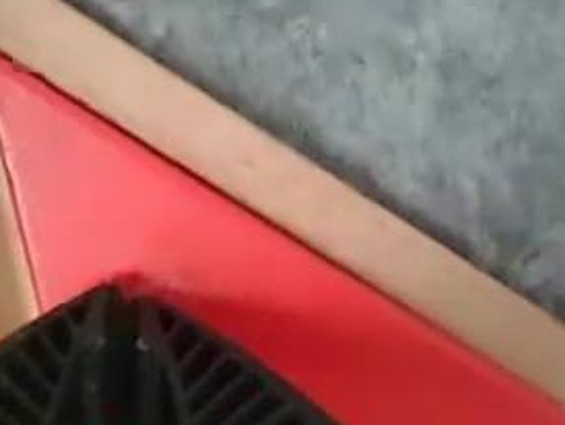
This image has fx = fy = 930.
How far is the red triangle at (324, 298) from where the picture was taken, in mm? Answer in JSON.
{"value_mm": 127}
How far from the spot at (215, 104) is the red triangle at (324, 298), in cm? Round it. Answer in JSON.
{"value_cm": 3}
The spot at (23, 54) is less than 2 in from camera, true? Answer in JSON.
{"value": false}
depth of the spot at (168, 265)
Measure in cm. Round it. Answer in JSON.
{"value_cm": 12}
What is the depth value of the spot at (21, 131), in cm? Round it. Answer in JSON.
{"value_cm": 12}
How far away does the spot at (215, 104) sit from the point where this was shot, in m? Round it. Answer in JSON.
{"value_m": 0.12}
